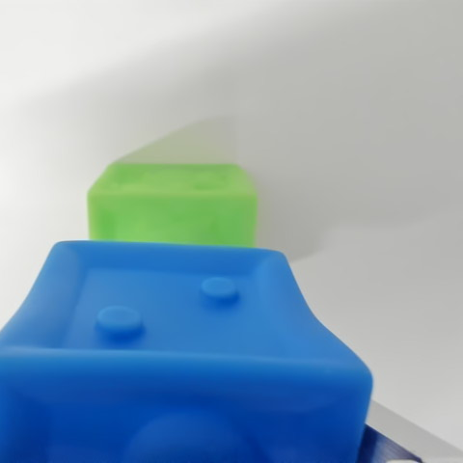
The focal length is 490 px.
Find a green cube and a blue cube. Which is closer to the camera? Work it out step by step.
Green cube: pixel (162, 203), depth ≈ 15.0 cm
Blue cube: pixel (78, 370), depth ≈ 7.0 cm
Depths: 7.0 < 15.0
Answer: blue cube
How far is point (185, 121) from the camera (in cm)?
19.4
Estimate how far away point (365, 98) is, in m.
0.19
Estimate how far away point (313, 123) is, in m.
0.20
